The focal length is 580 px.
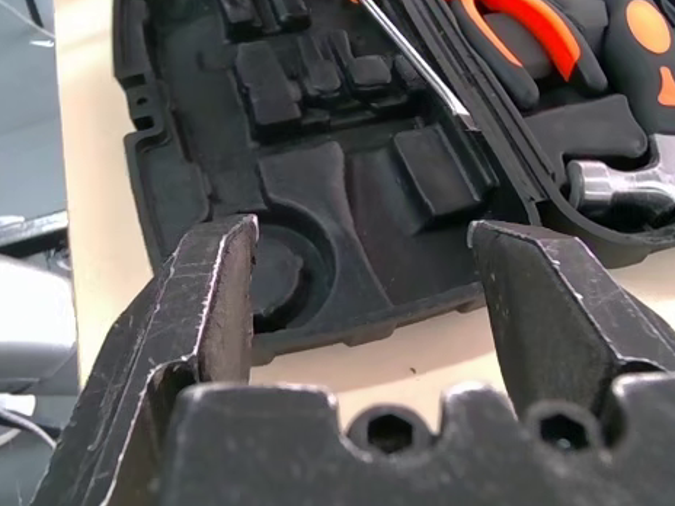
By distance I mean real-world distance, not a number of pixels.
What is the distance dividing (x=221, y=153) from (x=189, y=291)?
0.19 meters

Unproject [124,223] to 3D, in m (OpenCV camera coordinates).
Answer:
(-0.091, -0.013, 0.245)

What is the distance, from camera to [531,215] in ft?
0.70

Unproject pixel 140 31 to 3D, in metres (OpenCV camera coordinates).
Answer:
(-0.095, -0.108, 0.272)

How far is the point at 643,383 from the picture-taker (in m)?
0.06

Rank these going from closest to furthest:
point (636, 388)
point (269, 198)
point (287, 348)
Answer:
point (636, 388)
point (287, 348)
point (269, 198)

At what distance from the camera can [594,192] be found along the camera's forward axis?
0.23 meters

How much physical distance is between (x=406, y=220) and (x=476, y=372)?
6.4 centimetres

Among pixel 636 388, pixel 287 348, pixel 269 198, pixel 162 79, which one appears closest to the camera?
pixel 636 388

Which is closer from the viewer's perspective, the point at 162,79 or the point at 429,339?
the point at 429,339

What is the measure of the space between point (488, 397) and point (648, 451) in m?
0.01

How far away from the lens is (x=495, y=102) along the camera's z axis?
0.797ft

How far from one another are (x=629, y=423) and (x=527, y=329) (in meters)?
0.03

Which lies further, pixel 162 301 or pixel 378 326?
pixel 378 326

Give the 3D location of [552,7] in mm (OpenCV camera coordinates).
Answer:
(105, -120, 277)

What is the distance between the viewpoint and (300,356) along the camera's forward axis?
0.21 meters

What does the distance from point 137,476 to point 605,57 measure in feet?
0.91

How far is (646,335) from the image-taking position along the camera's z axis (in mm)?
66

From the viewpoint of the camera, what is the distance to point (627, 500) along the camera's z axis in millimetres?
50

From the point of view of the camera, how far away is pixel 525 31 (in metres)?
0.28

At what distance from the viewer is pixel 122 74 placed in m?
0.25

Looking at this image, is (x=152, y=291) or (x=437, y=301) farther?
(x=437, y=301)

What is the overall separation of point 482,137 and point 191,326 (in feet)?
0.64
